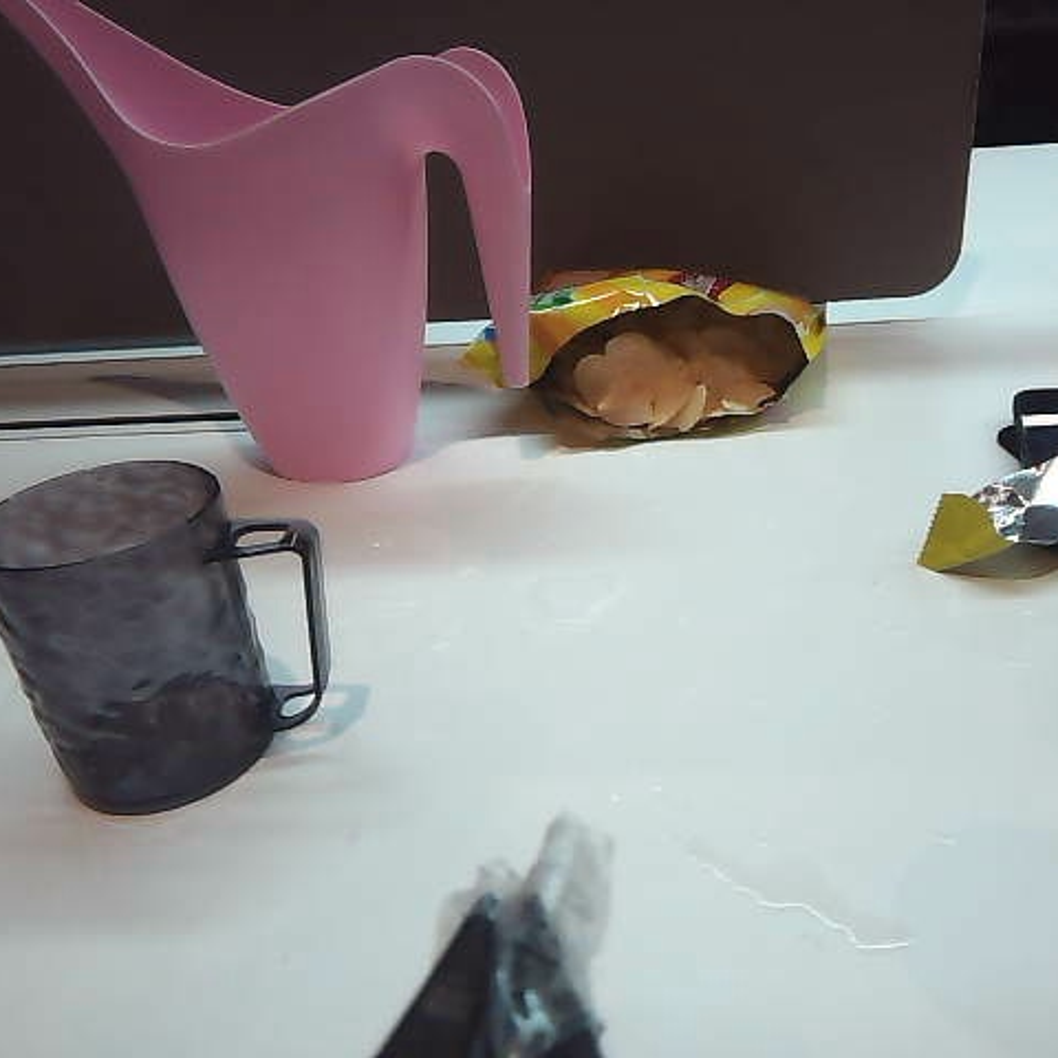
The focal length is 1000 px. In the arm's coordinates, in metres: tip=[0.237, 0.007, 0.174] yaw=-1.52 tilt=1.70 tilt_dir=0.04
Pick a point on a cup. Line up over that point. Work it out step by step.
Cup: at (117, 638)
Where the gripper would land: below the image
Error right in the image ≈ -0.149 m
Error up in the image ≈ 0.191 m
Image right, in the arm's axes = (cos(yaw), sin(yaw)) = (cos(-1.52), sin(-1.52)) = (0.051, -0.999)
Image up, in the arm's axes = (-sin(yaw), cos(yaw)) = (0.999, 0.051)
Move = error right × image right + error up × image up = -0.149 × (0.051, -0.999) + 0.191 × (0.999, 0.051) = (0.183, 0.159) m
Target = tip + move = (0.237, 0.007) + (0.183, 0.159) = (0.420, 0.166) m
Length of the move = √(0.183² + 0.159²) = 0.242 m
Already lined up (within 0.02 m)? 0.242 ≥ 0.02, so no
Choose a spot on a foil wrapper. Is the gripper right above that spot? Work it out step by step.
Foil wrapper: at (1012, 516)
Where the gripper would land: below the image
Error right in the image ≈ 0.170 m
Error up in the image ≈ 0.323 m
Image right, in the arm's axes = (cos(yaw), sin(yaw)) = (cos(-1.52), sin(-1.52)) = (0.051, -0.999)
Image up, in the arm's axes = (-sin(yaw), cos(yaw)) = (0.999, 0.051)
Move = error right × image right + error up × image up = 0.170 × (0.051, -0.999) + 0.323 × (0.999, 0.051) = (0.331, -0.153) m
Target = tip + move = (0.237, 0.007) + (0.331, -0.153) = (0.568, -0.146) m
Length of the move = √(0.331² + (-0.153)²) = 0.365 m
Lined up (within 0.02 m)? 0.365 ≥ 0.02, so no
